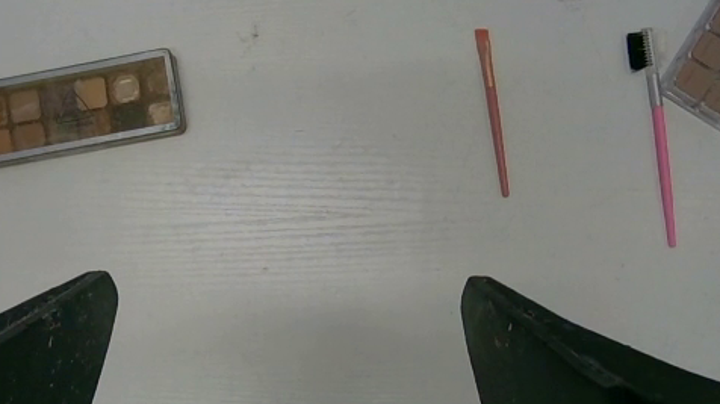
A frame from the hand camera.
Measuring horizontal pixel position from the image's left edge, is the pink brush at (640, 46) farther from that edge than the thin orange-red makeup stick at (483, 35)?
yes
Which side of the pink brush at (640, 46), right or left from the camera's view, is nearer to the thin orange-red makeup stick at (483, 35) for a hand to reach in?
left
